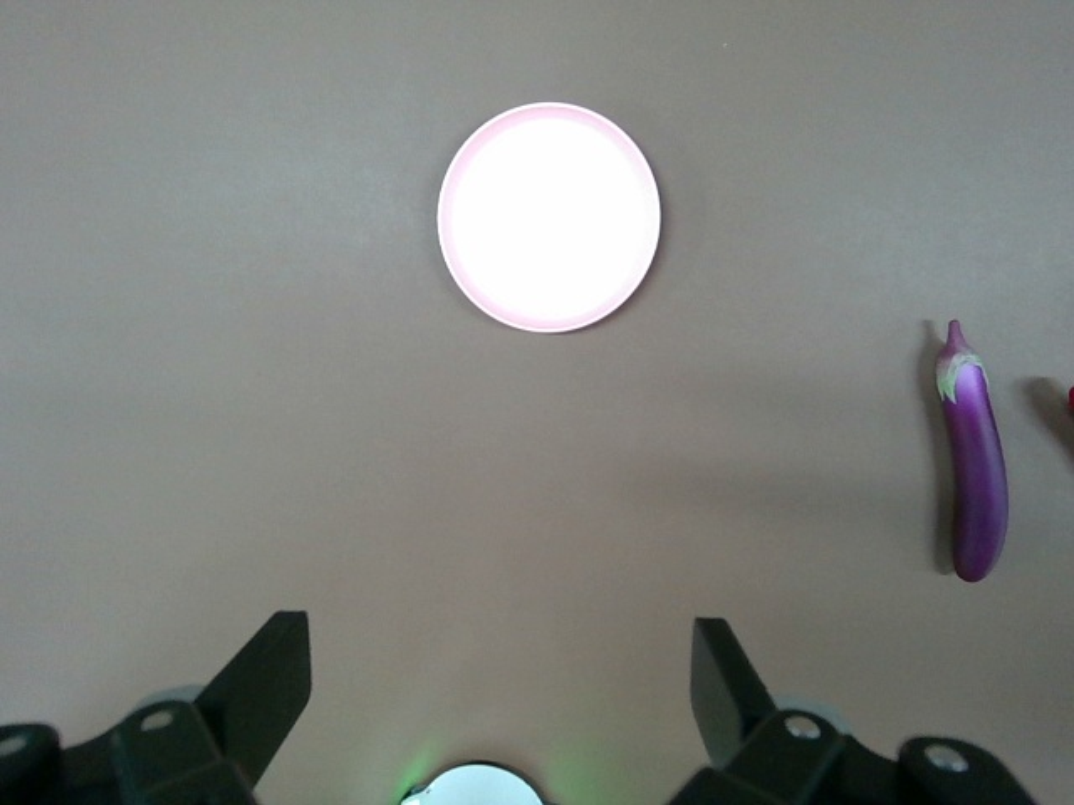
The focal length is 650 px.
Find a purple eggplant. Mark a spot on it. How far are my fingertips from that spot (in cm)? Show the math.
Where the fingertips would meet: pixel (501, 655), depth: about 16.4 cm
Purple eggplant: pixel (979, 470), depth: about 58.0 cm
Ahead = object depth - fingertip depth = 58.0 - 16.4 = 41.6 cm
Right of the fingertips: about 40.4 cm
Down from the fingertips: about -0.8 cm
Total distance = sqrt(ahead^2 + right^2 + down^2) = sqrt(41.6^2 + 40.4^2 + (-0.8)^2) = 58.0 cm
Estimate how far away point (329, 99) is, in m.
0.595
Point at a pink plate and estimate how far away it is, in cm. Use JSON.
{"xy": [549, 220], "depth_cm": 59.5}
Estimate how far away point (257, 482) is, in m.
0.671
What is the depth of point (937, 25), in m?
0.547
